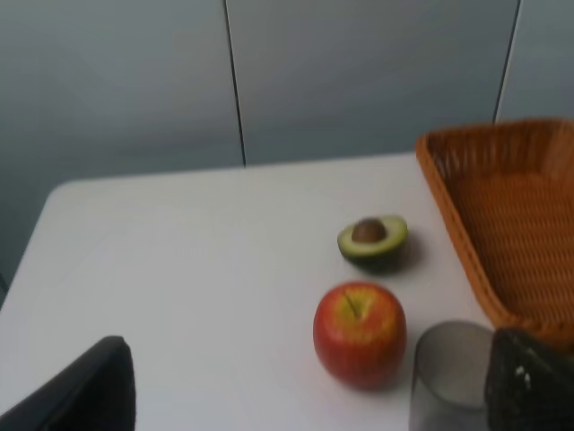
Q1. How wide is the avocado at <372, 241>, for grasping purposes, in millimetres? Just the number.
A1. 66

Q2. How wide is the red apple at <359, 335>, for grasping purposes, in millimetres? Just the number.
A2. 75

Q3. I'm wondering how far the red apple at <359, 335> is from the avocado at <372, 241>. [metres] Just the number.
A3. 0.135

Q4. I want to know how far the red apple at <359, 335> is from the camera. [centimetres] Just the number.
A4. 42.9

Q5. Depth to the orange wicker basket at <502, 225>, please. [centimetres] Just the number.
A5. 58.5

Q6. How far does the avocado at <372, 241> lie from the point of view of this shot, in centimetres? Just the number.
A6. 54.1

